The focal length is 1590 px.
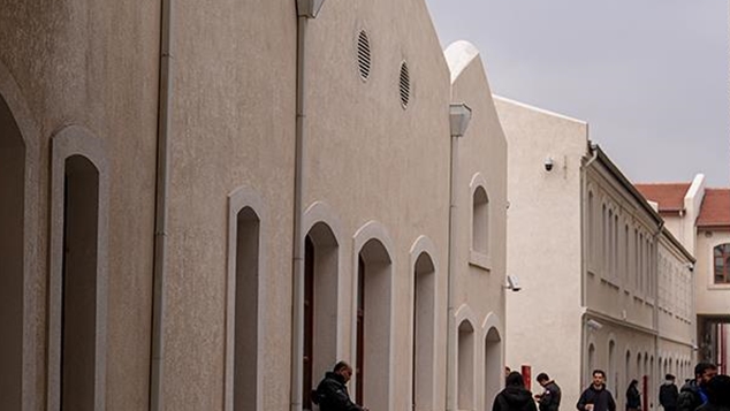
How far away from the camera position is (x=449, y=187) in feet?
81.1

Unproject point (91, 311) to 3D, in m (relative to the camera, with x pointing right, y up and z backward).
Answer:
(-2.08, -0.81, -12.04)

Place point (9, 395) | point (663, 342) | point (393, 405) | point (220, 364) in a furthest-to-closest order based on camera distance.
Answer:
1. point (663, 342)
2. point (393, 405)
3. point (220, 364)
4. point (9, 395)

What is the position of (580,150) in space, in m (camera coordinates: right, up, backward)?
(5.66, 1.44, -42.19)

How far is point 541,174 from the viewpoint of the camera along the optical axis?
4241cm

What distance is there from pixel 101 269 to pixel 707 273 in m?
66.0

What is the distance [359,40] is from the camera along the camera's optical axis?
65.4 ft

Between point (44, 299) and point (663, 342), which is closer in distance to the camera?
point (44, 299)

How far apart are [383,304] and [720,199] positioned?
59.4 meters

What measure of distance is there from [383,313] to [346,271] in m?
2.03

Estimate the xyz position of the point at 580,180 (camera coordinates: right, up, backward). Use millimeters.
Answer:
(5682, 661, -42321)

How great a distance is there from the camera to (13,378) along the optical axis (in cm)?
1094

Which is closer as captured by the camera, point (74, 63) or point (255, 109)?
point (74, 63)

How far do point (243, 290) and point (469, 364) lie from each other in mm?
11131

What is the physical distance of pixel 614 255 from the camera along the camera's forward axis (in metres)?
48.3

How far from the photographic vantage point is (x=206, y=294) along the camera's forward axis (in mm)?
14410

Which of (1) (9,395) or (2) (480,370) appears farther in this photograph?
(2) (480,370)

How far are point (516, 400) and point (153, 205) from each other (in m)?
9.67

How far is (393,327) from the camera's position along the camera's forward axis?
20952mm

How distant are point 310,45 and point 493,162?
1139 centimetres

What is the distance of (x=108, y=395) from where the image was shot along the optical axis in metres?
12.3

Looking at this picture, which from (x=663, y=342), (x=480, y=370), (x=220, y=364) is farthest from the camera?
(x=663, y=342)

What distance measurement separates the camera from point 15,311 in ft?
35.9
